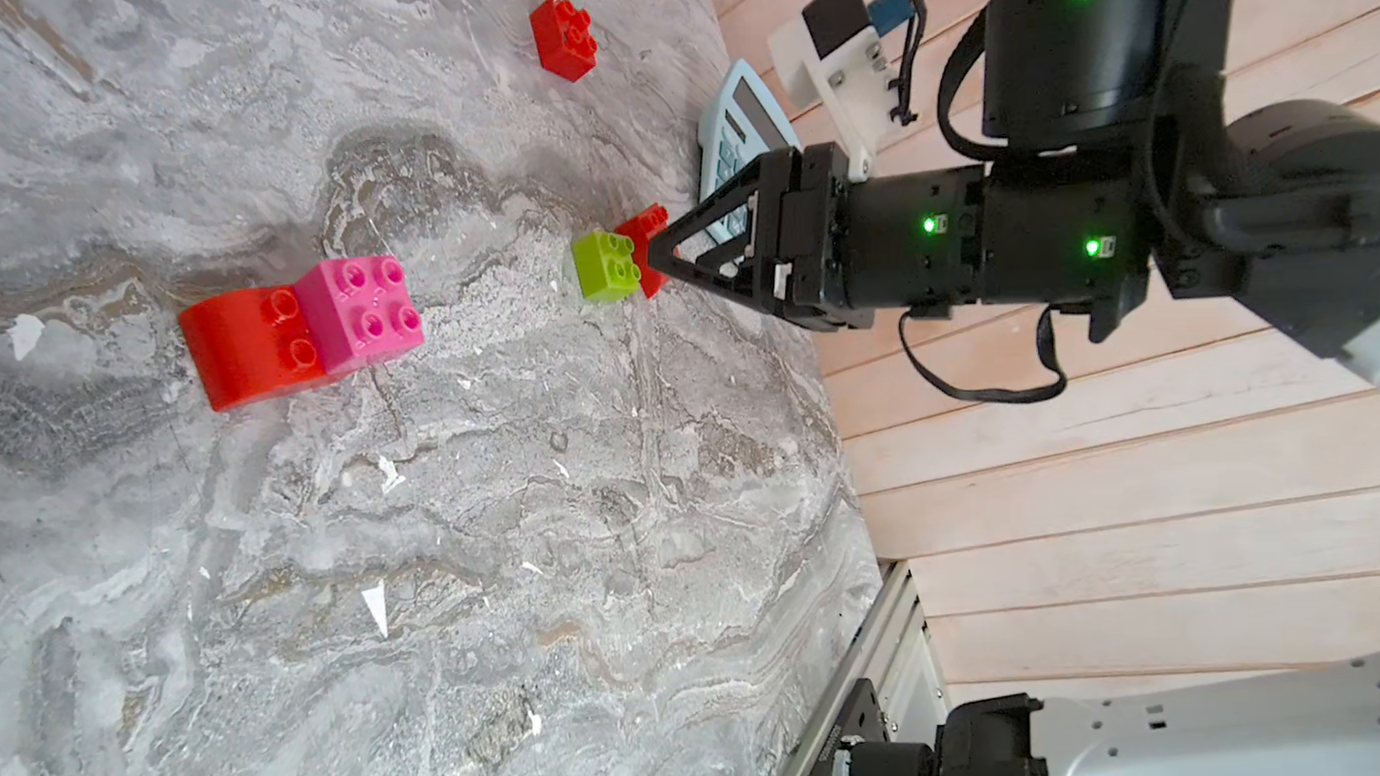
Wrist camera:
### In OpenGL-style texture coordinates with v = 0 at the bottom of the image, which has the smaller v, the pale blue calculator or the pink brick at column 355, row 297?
the pink brick

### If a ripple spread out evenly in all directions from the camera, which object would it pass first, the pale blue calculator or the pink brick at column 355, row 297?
the pink brick

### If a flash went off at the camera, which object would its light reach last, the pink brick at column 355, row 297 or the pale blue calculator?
the pale blue calculator

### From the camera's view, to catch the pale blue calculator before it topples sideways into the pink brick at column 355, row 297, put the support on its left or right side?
left

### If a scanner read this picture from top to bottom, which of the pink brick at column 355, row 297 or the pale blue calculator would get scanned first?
the pale blue calculator

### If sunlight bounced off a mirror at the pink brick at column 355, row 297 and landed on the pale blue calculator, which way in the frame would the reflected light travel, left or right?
right

